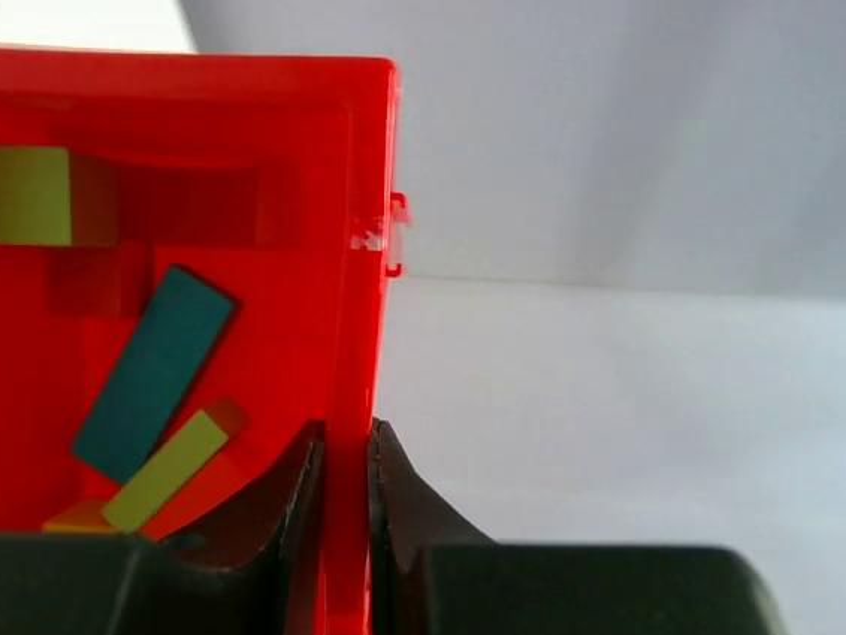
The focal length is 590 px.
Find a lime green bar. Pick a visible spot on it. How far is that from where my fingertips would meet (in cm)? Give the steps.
Where the fingertips would meet: pixel (347, 432), depth: about 14.9 cm
Lime green bar: pixel (195, 444), depth: about 17.8 cm
Ahead = object depth - fingertip depth = 17.8 - 14.9 = 2.9 cm
Right of the fingertips: about -4.8 cm
Down from the fingertips: about 0.7 cm
Total distance = sqrt(ahead^2 + right^2 + down^2) = sqrt(2.9^2 + (-4.8)^2 + 0.7^2) = 5.7 cm
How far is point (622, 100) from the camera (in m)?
0.458
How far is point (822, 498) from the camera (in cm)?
54.6
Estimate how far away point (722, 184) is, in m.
0.513
